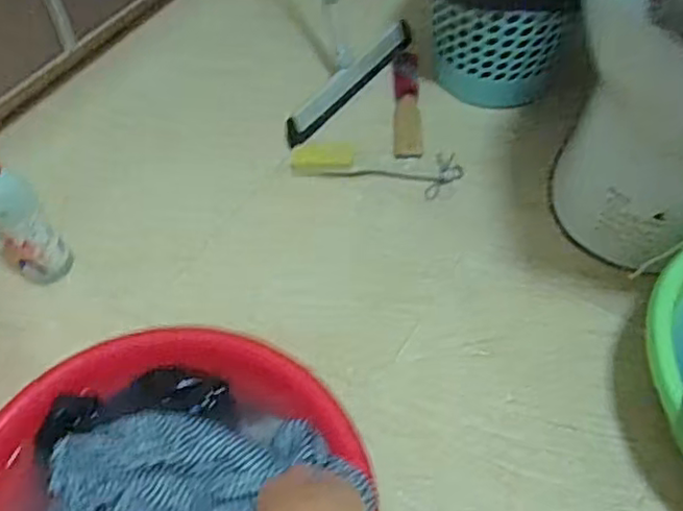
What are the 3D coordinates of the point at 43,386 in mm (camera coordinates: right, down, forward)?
(-276, 121, 624)

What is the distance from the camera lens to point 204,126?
0.978 meters

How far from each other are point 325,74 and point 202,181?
0.882 feet

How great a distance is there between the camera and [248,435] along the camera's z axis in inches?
25.52

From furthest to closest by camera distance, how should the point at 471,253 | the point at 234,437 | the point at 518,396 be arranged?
1. the point at 471,253
2. the point at 518,396
3. the point at 234,437

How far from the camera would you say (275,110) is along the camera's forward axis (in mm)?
995

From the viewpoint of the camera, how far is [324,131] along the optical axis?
96.7cm

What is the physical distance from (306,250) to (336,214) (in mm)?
69

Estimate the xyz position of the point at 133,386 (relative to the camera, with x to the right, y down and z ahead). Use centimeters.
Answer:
(-20.3, 12.8, 65.9)

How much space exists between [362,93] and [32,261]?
52.0 centimetres

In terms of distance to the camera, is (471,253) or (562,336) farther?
(471,253)

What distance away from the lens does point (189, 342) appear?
664 mm

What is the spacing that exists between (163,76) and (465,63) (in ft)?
1.497

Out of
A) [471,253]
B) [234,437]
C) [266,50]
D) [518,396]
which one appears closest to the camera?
[234,437]

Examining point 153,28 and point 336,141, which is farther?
point 153,28

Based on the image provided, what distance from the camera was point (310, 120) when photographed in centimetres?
97.4

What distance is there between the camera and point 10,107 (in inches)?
37.97

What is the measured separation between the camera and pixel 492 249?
867mm

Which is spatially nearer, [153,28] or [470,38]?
[470,38]

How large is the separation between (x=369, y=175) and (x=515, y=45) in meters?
0.262

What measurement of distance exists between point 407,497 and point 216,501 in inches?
8.20

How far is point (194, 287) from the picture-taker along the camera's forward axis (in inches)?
33.52

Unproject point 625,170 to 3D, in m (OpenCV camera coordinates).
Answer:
(0.326, -0.098, 0.774)
